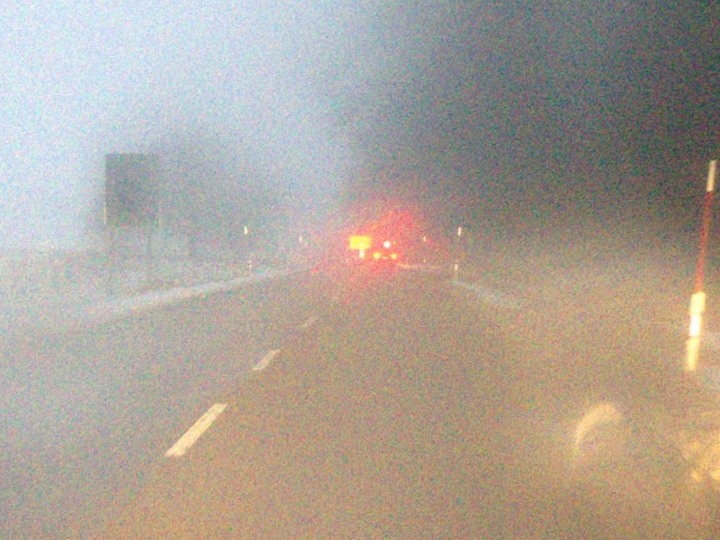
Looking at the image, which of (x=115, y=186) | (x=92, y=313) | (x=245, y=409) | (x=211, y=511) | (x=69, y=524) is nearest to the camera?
(x=69, y=524)

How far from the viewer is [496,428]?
11.6 metres

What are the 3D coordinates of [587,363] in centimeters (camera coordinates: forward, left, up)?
(1723, -267, -105)

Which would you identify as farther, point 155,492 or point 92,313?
point 92,313

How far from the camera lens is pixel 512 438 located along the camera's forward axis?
11026 millimetres

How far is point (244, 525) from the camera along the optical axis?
25.0ft

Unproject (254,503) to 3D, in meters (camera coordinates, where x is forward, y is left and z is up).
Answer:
(8.22, 0.59, -1.24)

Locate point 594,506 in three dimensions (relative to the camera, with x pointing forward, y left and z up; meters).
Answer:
(8.35, -1.33, -1.28)

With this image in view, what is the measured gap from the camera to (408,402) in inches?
514

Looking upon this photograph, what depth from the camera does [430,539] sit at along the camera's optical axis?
7.43 m

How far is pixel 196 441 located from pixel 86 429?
1012mm

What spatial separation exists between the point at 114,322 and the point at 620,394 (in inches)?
483

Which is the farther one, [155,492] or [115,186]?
[115,186]

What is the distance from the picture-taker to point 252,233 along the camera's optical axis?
6362 cm

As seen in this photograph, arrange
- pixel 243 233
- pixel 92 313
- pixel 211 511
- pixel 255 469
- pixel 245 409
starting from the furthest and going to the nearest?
pixel 243 233 → pixel 92 313 → pixel 245 409 → pixel 255 469 → pixel 211 511

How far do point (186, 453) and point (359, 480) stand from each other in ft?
5.09

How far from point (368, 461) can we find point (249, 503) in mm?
1594

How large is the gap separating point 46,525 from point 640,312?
885 centimetres

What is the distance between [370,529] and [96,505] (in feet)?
5.32

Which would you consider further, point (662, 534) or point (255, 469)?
point (255, 469)

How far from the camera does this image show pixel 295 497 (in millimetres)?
8500

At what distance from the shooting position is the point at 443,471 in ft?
31.0

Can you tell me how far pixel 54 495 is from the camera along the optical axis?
8.27m
